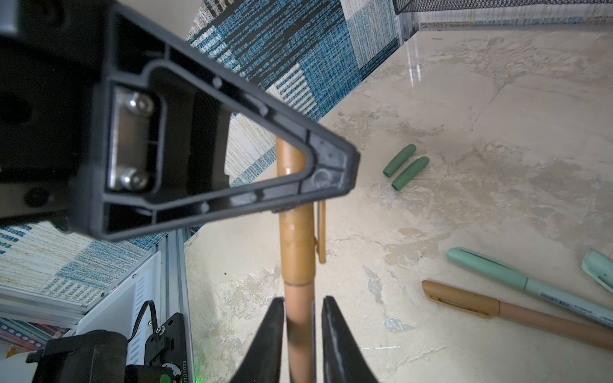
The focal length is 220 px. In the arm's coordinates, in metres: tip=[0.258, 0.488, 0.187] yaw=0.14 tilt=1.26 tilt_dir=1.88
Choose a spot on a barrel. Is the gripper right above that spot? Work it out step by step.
Barrel: at (299, 318)
Where the gripper would land: (300, 312)
Gap right in the image ~ 0.001 m
Gap up in the image ~ -0.003 m
Image right, in the arm's axes = (cos(yaw), sin(yaw)) = (cos(0.14), sin(0.14)) = (0.990, 0.140)
Image up, in the arm's axes = (-sin(yaw), cos(yaw)) = (-0.140, 0.990)
Move = gap right * image right + gap up * image up = 0.001 * (0.990, 0.140) + (-0.003) * (-0.140, 0.990) = (0.001, -0.003) m
Goal = tip + move = (0.258, 0.488) + (0.001, -0.003) = (0.259, 0.485) m
Distance to move = sqrt(0.001**2 + (-0.003)**2) = 0.003 m
Lined up (within 0.02 m)? 0.003 < 0.02, so yes
